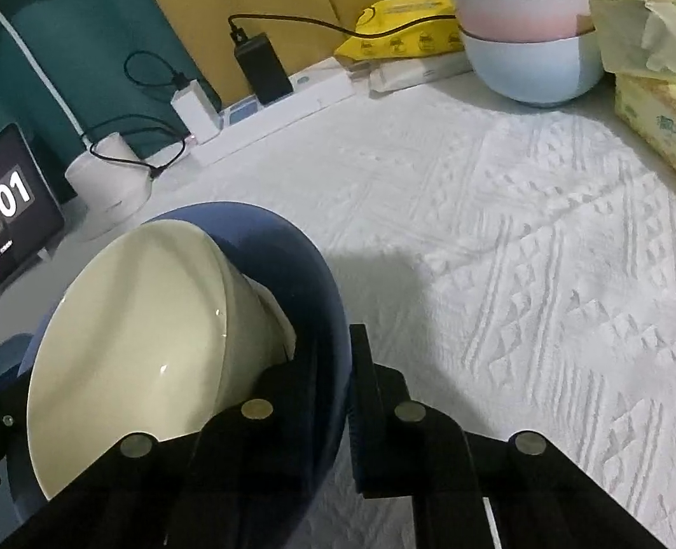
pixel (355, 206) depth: 263 millimeters
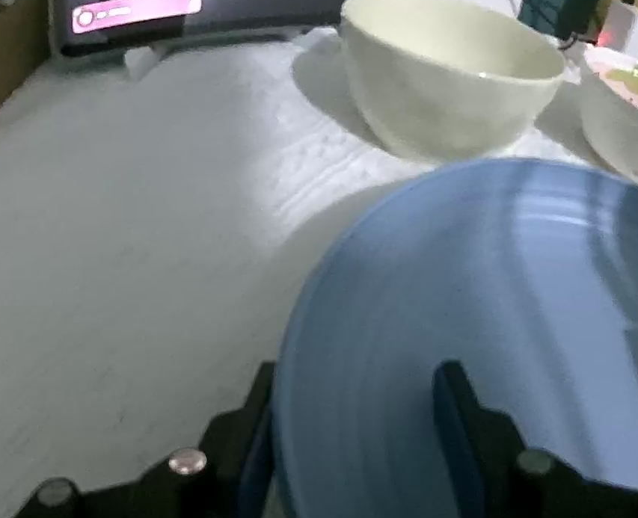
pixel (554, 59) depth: 205 millimeters
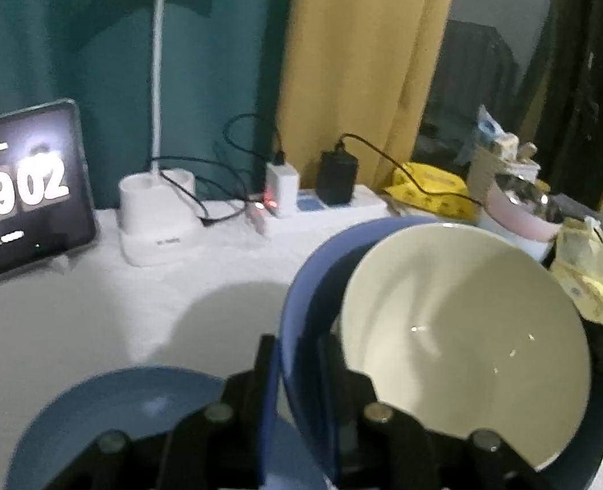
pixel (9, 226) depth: 287 millimeters
